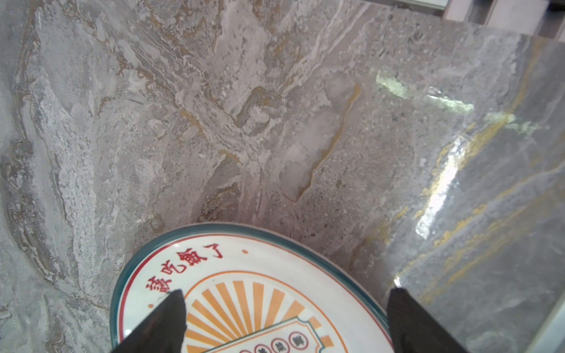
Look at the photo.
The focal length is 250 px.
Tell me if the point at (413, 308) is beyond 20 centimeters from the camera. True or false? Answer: false
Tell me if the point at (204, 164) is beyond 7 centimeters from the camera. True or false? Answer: true
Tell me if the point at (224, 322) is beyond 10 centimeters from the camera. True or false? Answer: true
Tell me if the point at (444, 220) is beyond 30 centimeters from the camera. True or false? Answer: false
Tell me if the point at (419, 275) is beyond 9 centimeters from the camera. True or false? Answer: true
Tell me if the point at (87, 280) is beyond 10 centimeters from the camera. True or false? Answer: true
